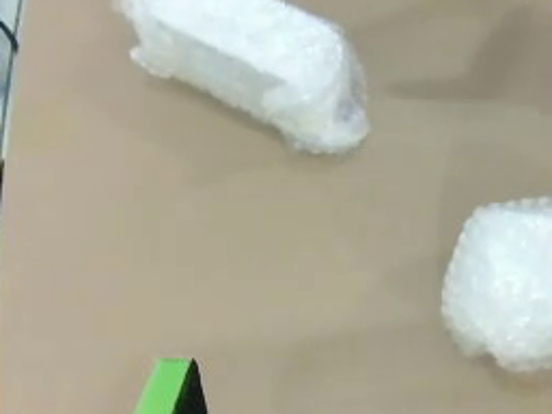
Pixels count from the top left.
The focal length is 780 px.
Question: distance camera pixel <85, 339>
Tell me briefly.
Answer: Estimated at 50.4 cm.

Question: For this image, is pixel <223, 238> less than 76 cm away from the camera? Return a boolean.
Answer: true

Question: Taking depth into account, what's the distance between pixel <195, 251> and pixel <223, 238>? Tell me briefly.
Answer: ~2.0 cm

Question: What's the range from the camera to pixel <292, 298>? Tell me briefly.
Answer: I'd estimate 49.4 cm.

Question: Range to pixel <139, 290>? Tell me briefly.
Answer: Somewhere near 51.2 cm.

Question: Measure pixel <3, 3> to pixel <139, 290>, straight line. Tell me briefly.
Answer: Looks like 44.7 cm.

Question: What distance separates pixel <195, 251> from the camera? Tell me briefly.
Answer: Around 51.7 cm.

